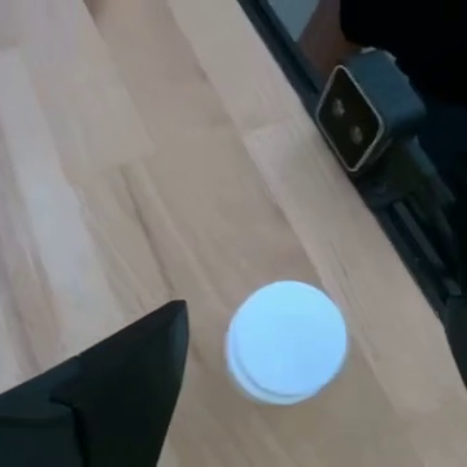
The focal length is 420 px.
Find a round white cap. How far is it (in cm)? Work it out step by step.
Pixel: (288, 331)
Opposite edges: (244, 302), (326, 384)
Span in the image = sqrt((326 - 244)^2 + (384 - 302)^2) = 116 px
True span: about 3.3 cm
Depth = focal length * true span / span in the image = 420 * 3.3 / 116 = 11.9 cm
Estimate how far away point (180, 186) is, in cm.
21.2
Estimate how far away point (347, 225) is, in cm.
21.4
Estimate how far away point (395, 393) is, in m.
0.187
